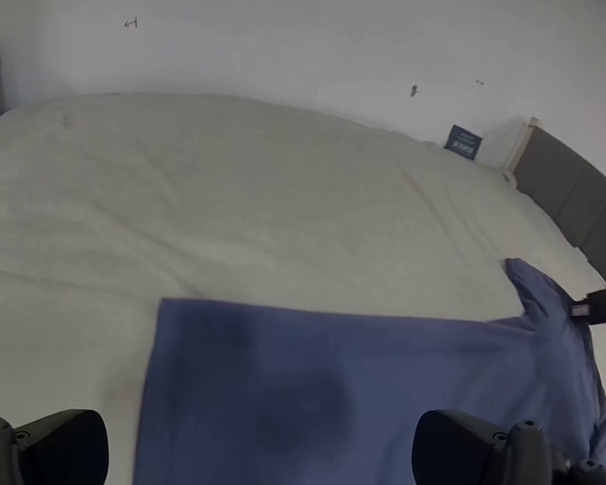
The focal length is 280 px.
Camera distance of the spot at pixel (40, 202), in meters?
0.221
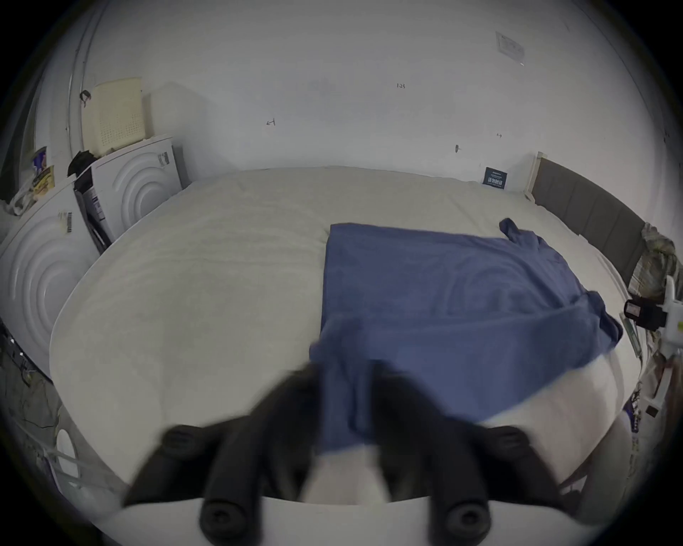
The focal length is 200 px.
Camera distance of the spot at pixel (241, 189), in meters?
0.618
